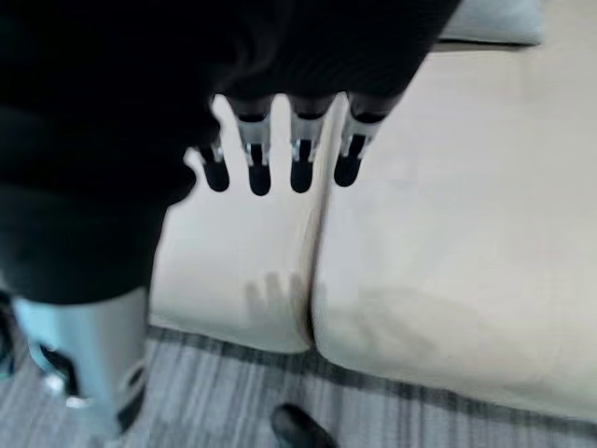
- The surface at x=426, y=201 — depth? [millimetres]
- 371 mm
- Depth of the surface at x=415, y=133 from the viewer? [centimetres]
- 40.1 cm
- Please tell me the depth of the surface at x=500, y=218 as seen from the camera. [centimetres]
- 34.9 cm
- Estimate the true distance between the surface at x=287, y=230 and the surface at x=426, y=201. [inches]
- 7.1 in
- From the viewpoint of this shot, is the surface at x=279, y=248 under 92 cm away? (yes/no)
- yes
